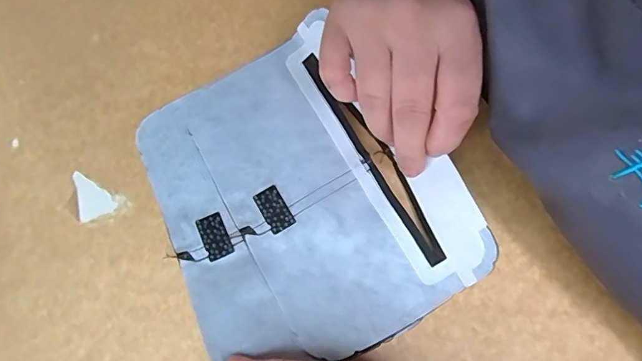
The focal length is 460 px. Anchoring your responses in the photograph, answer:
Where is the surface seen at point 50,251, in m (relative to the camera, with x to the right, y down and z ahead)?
(-0.169, 0.045, 0.283)

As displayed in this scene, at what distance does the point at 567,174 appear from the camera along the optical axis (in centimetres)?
20.6

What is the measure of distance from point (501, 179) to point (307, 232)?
127 millimetres

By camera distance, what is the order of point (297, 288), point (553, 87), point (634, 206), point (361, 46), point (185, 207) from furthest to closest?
point (185, 207), point (297, 288), point (361, 46), point (553, 87), point (634, 206)

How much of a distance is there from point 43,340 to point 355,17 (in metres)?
0.258

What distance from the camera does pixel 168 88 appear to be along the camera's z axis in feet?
1.033

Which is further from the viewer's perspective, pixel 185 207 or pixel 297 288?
pixel 185 207

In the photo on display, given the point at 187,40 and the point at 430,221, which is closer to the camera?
the point at 430,221

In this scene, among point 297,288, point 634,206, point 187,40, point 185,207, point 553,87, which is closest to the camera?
point 634,206

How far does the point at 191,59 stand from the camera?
32.1 centimetres

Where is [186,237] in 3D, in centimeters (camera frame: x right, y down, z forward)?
(-8.3, 3.5, 28.2)

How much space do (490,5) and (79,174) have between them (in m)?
0.264

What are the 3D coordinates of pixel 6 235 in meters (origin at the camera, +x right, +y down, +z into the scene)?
(-0.198, 0.035, 0.286)

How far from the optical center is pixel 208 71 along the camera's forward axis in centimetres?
31.7

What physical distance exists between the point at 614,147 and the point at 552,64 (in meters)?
0.047

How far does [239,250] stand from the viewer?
0.277 metres

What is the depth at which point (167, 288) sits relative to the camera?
0.902 ft

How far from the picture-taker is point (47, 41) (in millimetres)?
330

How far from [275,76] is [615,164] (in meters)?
0.204

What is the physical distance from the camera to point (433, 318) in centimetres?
26.6

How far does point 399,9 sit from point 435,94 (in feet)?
0.146

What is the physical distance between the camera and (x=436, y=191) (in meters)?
0.271

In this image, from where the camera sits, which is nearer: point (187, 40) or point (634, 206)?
point (634, 206)
